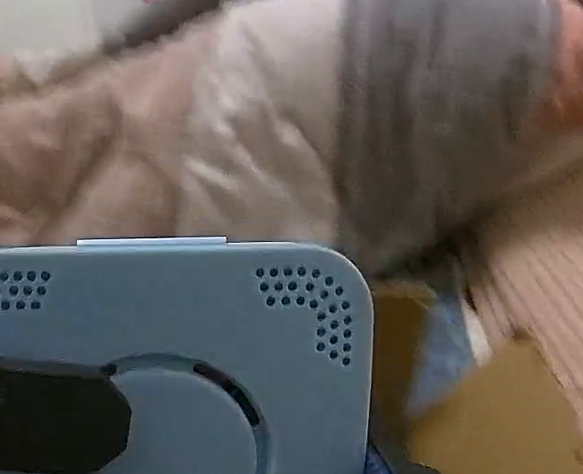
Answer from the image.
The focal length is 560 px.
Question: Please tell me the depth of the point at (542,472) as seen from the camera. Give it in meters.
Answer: 0.166 meters.

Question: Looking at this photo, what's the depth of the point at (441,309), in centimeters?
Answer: 50.6 centimeters.

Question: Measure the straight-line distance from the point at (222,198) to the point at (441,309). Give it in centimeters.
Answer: 22.5 centimeters.

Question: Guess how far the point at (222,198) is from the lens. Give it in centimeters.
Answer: 47.8 centimeters.

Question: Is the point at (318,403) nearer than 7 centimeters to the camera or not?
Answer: No.

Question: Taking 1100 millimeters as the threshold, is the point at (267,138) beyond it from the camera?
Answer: No.

